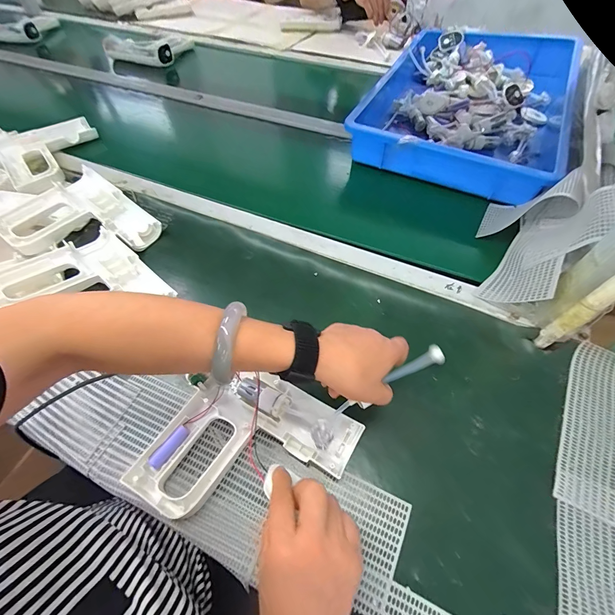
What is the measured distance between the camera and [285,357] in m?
0.266

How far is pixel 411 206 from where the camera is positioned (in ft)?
2.192

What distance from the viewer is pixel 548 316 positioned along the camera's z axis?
1.398 ft

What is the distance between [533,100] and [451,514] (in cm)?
86.8

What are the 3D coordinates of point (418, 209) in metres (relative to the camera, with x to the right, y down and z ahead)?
(0.227, -0.201, 0.665)

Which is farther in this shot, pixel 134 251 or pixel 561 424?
pixel 134 251

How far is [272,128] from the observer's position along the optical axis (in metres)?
0.981

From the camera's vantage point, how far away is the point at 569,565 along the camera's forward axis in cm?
31.8

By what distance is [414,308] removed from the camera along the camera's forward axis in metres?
0.472

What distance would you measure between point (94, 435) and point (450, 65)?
1.017m

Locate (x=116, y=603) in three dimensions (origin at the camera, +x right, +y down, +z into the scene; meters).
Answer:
(-0.137, 0.211, 0.231)

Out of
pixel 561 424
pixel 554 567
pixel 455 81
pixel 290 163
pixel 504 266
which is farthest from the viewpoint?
pixel 290 163

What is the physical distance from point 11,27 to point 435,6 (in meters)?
2.252

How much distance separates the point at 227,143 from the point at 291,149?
0.705 ft

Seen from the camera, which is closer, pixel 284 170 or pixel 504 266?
pixel 504 266

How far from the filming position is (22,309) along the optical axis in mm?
237

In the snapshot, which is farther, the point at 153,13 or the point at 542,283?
the point at 153,13

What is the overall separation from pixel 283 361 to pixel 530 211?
1.674 ft

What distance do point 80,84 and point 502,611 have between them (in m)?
1.739

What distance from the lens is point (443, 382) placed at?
0.420 meters

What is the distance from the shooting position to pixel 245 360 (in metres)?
0.264

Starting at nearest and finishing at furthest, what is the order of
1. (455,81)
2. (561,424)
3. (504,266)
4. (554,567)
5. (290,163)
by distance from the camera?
(554,567)
(561,424)
(504,266)
(455,81)
(290,163)

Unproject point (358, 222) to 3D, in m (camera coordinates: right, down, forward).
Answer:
(0.114, -0.191, 0.724)
